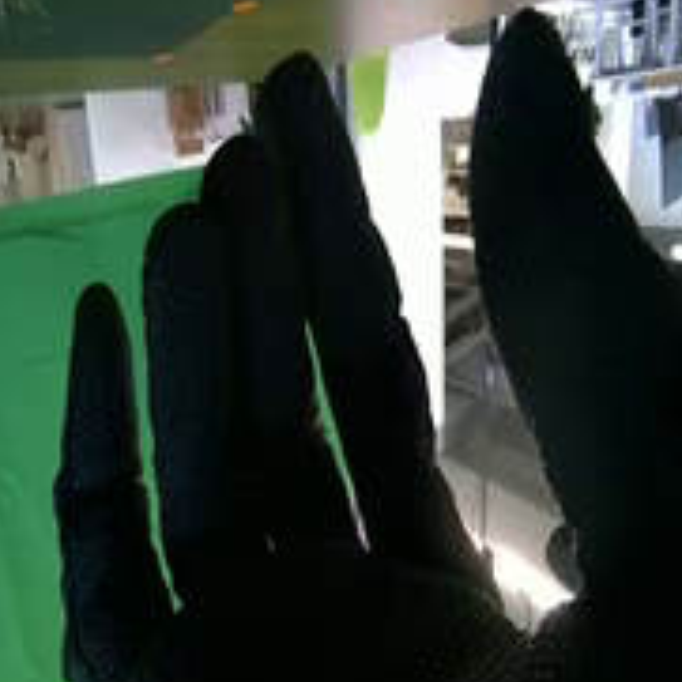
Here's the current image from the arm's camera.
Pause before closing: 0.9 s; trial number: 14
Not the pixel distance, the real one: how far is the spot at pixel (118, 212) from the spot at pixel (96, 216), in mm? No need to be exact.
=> Going straight from the spot at pixel (118, 212) to the spot at pixel (96, 216) covers 43 mm.
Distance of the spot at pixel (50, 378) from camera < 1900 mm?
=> yes
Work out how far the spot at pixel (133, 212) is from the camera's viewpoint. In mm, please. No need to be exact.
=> The depth of the spot at pixel (133, 212) is 888 mm.
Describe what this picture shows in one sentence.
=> A dark hand that looks gloved, with its fingers and thumb spread, fills most of the view in front of a green wrinkled sheet and a bright, cluttered indoor space.
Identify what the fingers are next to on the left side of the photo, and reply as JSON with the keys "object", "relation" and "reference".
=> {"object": "fingers", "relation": "next to", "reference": "green wrinkled sheet"}
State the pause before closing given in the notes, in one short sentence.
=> The pause before closing is 0.9 s.
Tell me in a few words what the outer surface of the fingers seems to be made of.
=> Textured fabric, possibly with rubbery grip dots.
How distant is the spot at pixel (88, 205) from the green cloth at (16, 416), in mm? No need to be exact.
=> Taking depth into account, the green cloth at (16, 416) and the spot at pixel (88, 205) are 264 mm apart.
